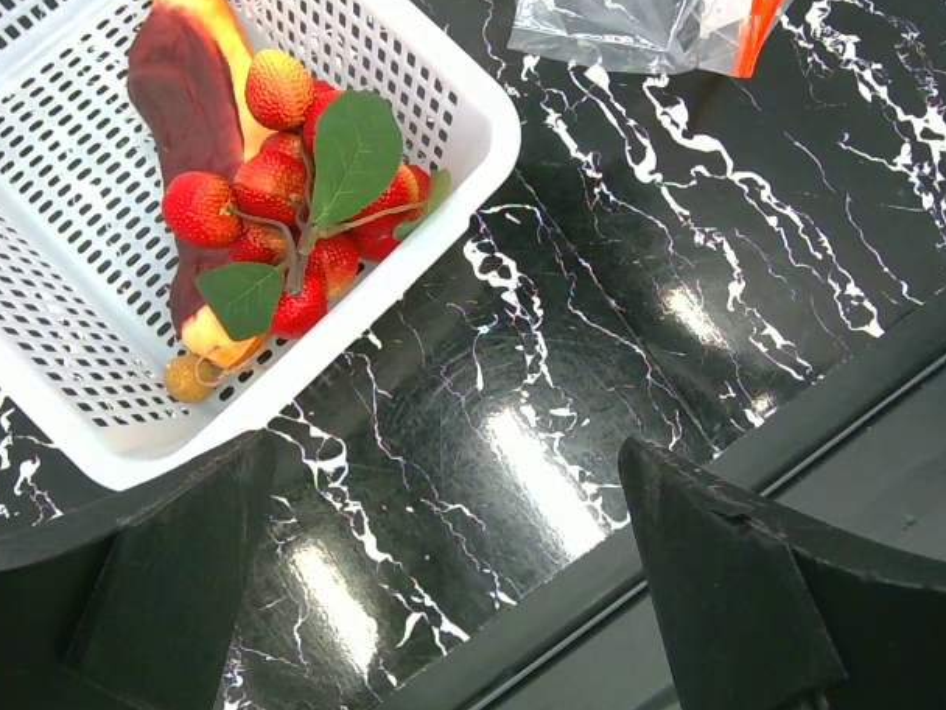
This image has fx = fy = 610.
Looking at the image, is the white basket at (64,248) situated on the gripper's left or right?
left
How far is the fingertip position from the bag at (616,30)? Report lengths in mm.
386mm
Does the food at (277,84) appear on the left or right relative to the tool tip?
left
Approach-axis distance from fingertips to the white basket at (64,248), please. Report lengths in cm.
21.9cm
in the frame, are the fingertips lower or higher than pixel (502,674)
higher
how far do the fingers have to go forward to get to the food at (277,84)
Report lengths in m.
0.220m
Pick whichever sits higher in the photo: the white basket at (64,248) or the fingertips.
the white basket at (64,248)
